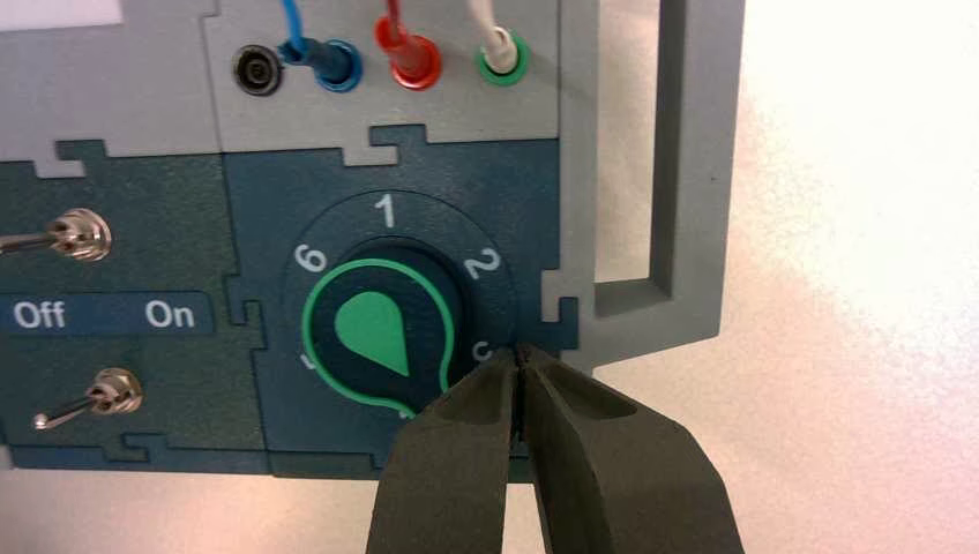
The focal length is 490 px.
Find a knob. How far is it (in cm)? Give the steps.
Pixel: (374, 332)
Edges: (303, 309), (456, 341)
Apparent span = sqrt((456 - 303)^2 + (341 - 309)^2) = 156 px
True span: about 4.1 cm
Distance = focal length * true span / apparent span = 490 * 4.1 / 156 = 12.9 cm
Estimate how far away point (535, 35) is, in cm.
12.9
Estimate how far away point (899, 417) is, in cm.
23.6
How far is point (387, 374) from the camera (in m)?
0.14
